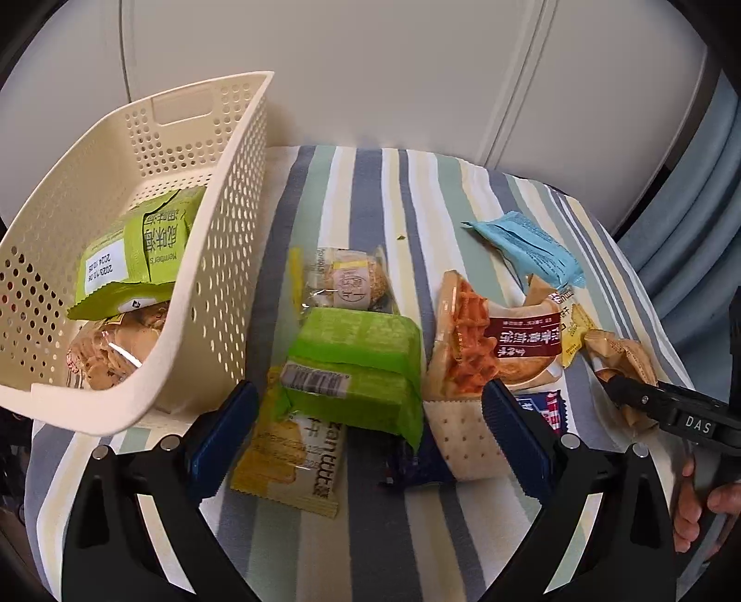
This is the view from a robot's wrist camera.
Question: Which way, left or right, should the cream perforated basket at 202,132 be dragged across the image to reach the green packet at 353,366?
Answer: right

Question: From this view, does the green packet at 353,366 appear wider than 40 mm?
Answer: yes

Question: in the photo, does the striped cloth at 428,544 have to go down or up to get to the cream perforated basket at 202,132?
Answer: up

